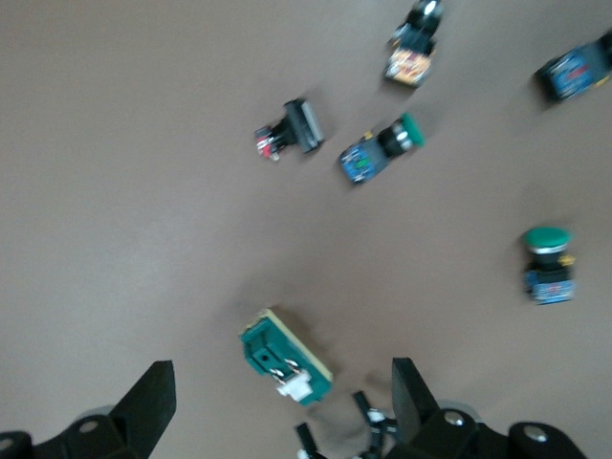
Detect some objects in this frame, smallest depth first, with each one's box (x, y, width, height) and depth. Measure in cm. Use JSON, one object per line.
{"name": "black plastic part", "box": [377, 127, 27, 32], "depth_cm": 35.2}
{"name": "green terminal block", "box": [240, 309, 93, 96], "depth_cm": 40.5}

